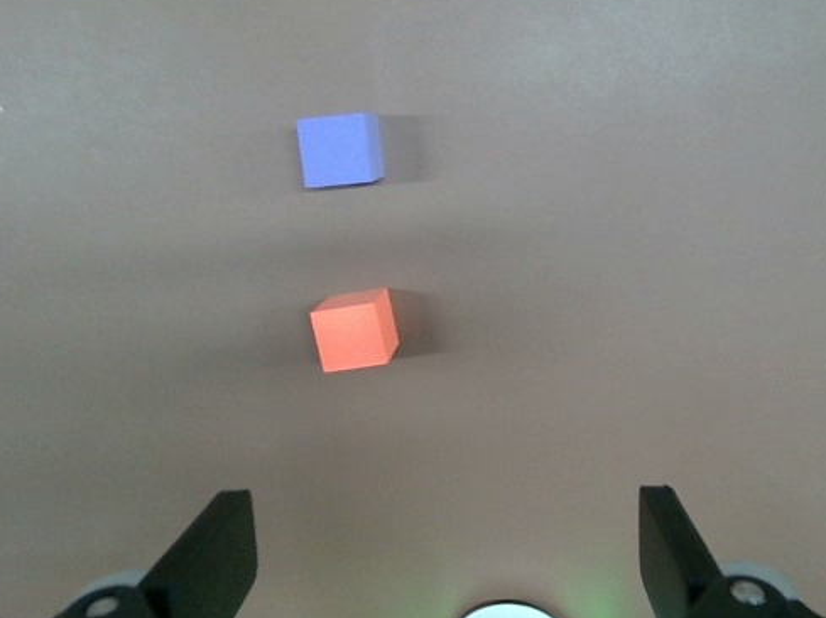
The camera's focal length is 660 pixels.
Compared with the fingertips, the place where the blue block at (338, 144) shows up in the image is higher.
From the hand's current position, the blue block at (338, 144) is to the left.
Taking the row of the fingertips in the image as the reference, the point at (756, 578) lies below it.
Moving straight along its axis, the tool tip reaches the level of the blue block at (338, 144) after 41.9 centimeters.
